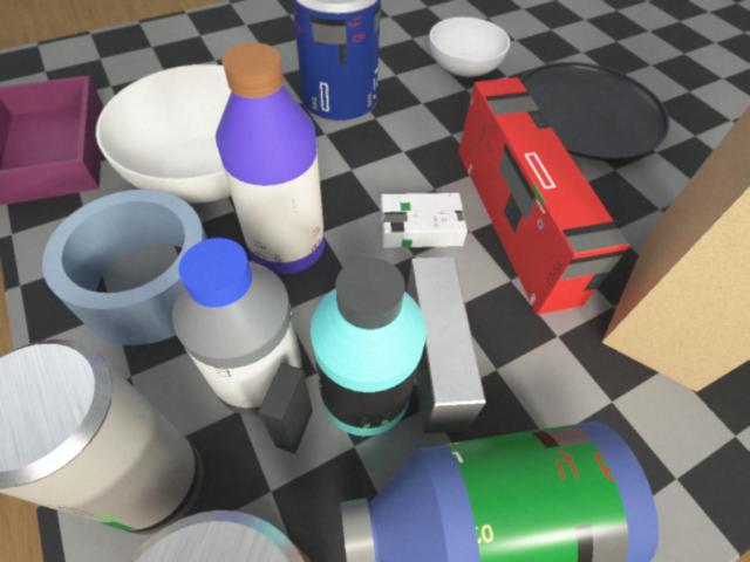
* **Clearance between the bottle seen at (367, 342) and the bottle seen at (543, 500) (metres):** 0.025
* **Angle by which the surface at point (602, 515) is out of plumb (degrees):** 68
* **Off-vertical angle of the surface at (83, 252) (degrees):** 0
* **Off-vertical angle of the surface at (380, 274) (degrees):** 90
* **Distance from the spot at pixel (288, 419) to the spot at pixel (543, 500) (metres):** 0.127
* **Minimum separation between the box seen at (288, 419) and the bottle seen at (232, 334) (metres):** 0.005
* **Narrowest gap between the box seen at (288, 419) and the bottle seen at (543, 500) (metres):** 0.043
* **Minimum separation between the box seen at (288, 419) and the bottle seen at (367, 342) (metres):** 0.007
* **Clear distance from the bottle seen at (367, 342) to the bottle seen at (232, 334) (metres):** 0.014
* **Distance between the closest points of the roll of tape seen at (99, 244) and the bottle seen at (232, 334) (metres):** 0.032
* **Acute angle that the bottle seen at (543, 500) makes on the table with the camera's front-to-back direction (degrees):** 78
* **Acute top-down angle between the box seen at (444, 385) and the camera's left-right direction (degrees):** 86
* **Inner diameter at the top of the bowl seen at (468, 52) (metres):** 0.080
